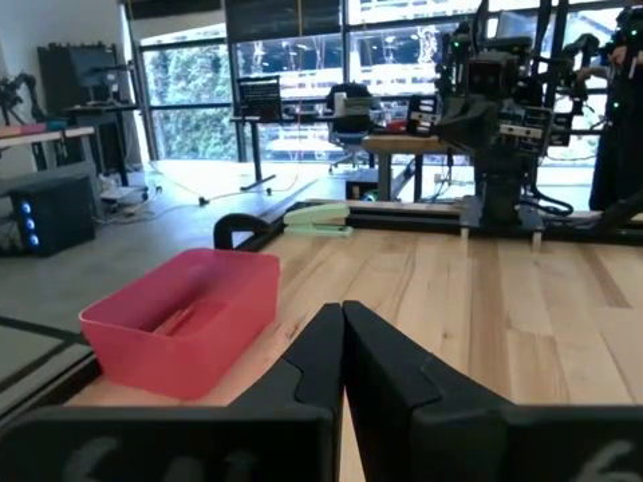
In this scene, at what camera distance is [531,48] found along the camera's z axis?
1.924 ft

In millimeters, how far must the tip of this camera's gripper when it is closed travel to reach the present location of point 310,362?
39

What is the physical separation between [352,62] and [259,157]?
4.355ft

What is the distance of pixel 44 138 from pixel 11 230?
0.782m

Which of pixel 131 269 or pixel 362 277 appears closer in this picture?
pixel 362 277

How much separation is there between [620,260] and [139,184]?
4.545 m

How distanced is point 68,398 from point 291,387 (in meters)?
0.386

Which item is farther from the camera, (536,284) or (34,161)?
(34,161)

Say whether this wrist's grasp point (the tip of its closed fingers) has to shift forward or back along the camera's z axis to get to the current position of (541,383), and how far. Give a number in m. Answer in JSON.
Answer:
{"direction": "forward", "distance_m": 0.264}

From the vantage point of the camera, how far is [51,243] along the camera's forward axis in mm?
3012

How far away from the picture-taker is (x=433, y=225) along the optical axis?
0.747m

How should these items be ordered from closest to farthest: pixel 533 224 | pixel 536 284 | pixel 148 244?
pixel 536 284
pixel 533 224
pixel 148 244

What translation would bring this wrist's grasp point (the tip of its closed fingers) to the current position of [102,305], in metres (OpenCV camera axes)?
(-0.210, 0.041, 0.284)

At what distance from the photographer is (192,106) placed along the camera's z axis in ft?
16.004

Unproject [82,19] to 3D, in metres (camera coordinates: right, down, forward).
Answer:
(-2.367, -2.190, 4.147)

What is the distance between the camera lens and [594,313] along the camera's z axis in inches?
18.89

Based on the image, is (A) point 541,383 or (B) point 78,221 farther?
(B) point 78,221

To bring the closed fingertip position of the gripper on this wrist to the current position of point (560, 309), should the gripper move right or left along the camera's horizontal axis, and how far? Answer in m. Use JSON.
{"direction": "right", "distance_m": 0.260}

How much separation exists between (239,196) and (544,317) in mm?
3866

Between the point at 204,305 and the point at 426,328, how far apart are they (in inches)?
10.18

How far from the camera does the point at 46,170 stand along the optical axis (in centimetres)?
327.8

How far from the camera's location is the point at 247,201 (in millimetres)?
4007

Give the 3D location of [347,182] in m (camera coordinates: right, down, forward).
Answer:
(0.163, -0.377, 2.844)

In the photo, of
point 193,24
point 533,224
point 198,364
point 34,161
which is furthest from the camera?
point 193,24

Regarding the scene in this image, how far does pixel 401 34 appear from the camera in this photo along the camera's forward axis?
4009 millimetres

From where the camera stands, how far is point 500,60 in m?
0.532

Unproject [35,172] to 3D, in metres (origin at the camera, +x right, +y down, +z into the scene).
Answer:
(-2.259, -0.544, 3.287)
